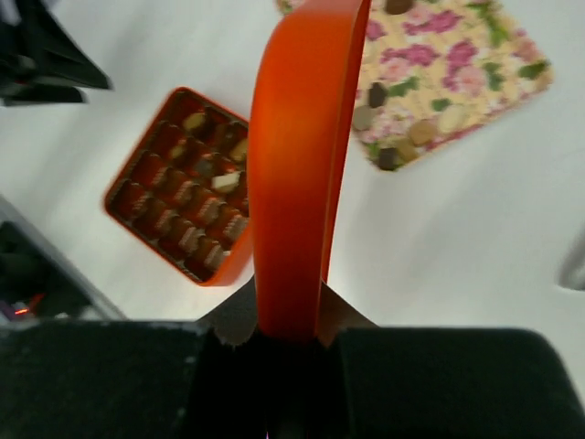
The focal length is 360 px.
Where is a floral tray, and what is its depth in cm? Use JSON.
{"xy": [448, 64], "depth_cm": 40.8}
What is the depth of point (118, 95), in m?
0.52
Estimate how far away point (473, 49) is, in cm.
40.4
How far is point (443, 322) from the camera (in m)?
0.37
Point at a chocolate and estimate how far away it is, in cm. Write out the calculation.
Position in the image: (377, 93)
Edges: (377, 82), (377, 107)
Apparent size = 107 - 82 = 25 px
True size ~ 3.1 cm
Distance = focal length * true size / apparent size = 360 * 3.1 / 25 = 44.6 cm
